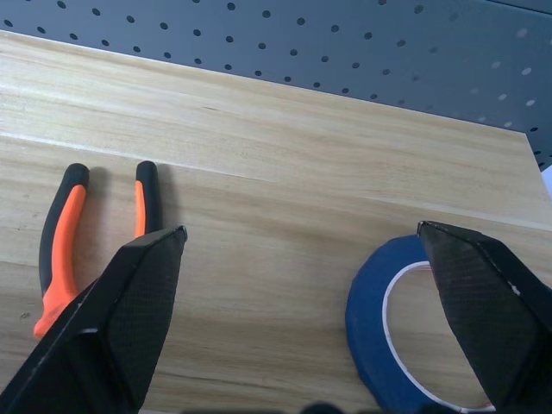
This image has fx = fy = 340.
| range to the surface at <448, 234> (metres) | 0.090 |
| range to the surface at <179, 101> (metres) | 0.246 |
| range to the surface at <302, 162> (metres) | 0.233 |
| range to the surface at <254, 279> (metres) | 0.181 |
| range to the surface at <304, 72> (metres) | 0.261 |
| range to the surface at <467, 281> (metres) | 0.080 |
